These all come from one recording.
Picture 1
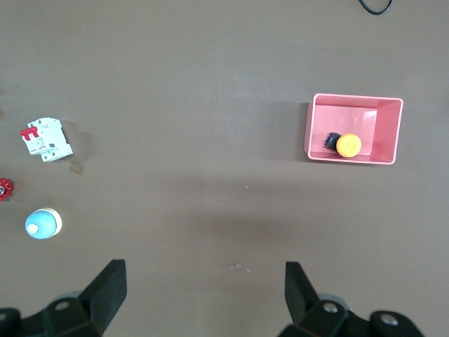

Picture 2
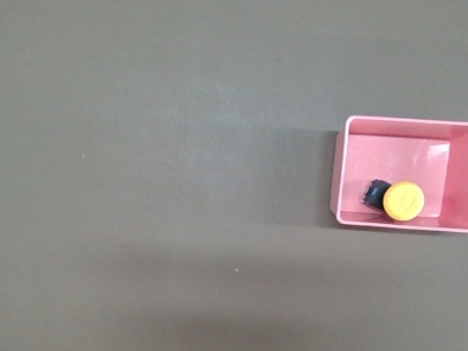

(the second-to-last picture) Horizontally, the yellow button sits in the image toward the right.
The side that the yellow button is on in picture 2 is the right.
